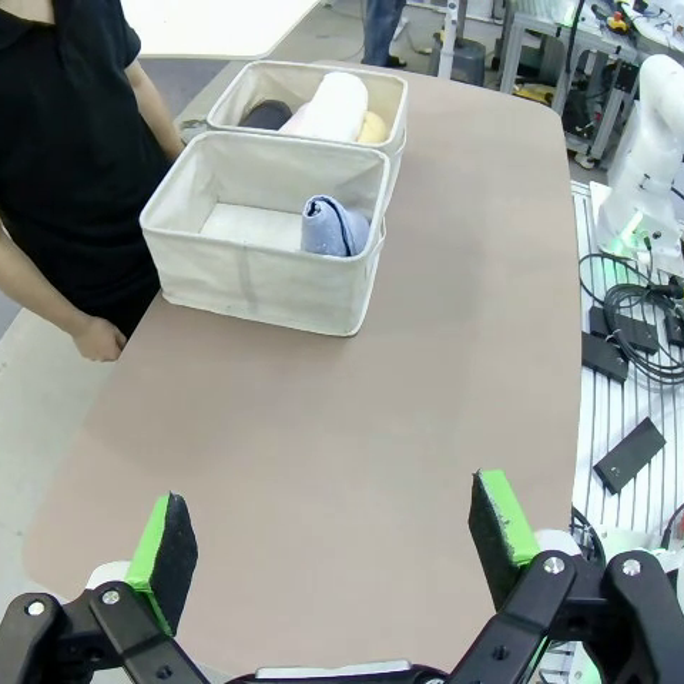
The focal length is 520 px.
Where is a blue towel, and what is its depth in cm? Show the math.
Pixel: (332, 225)
Endpoints: (330, 256), (339, 202)
Size in the image = √((339 − 330)² + (256 − 202)²) = 55 px
Actual size ≈ 6.1 cm
Depth = focal length × actual size / size in the image = 520 × 6.1 / 55 = 57.7 cm
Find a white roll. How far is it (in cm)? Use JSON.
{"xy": [329, 107], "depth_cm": 72.7}
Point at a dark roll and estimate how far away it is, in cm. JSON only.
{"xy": [267, 114], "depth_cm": 82.9}
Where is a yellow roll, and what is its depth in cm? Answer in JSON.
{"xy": [374, 128], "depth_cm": 82.3}
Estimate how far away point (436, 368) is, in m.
0.630
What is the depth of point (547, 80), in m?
2.244
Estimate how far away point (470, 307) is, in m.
0.678
